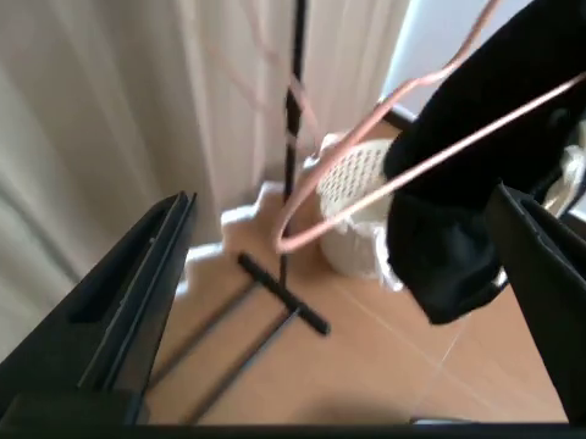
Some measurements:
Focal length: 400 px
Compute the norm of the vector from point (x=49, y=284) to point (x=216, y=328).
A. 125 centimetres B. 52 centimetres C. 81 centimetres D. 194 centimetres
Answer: B
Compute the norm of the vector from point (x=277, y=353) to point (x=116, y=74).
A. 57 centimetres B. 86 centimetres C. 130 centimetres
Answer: B
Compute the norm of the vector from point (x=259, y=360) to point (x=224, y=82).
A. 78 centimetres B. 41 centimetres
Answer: A
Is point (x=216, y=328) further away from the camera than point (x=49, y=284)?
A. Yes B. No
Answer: A
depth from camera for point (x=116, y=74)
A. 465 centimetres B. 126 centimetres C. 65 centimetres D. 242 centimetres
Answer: C
